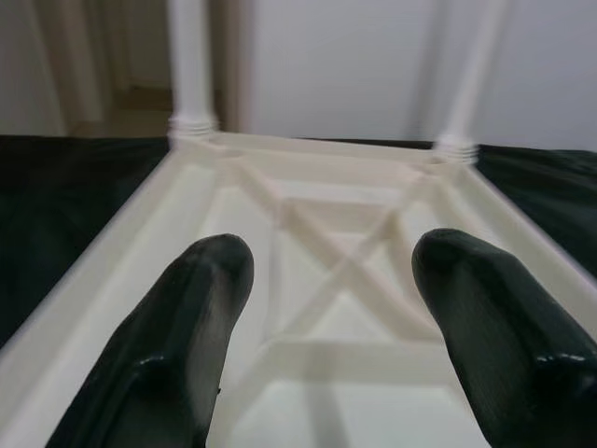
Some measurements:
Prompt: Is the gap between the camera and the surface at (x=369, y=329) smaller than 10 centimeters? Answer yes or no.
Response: No

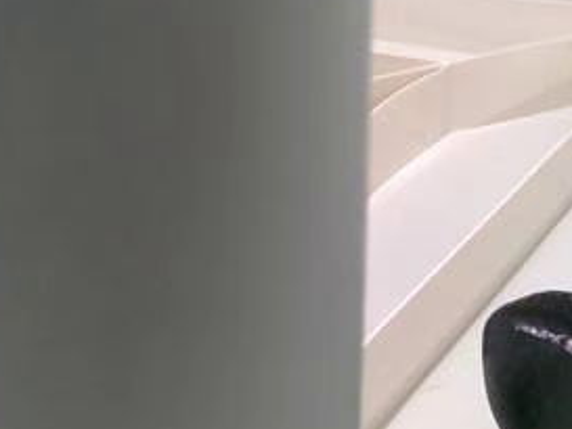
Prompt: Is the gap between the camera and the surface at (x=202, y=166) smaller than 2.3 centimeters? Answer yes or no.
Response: No

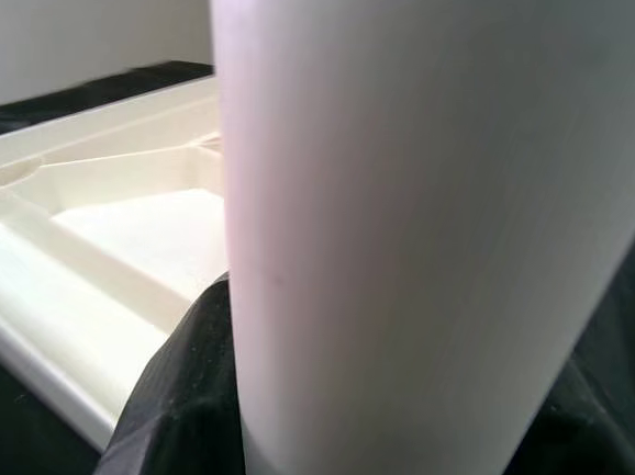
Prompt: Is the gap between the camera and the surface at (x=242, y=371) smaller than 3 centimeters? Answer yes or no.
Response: No

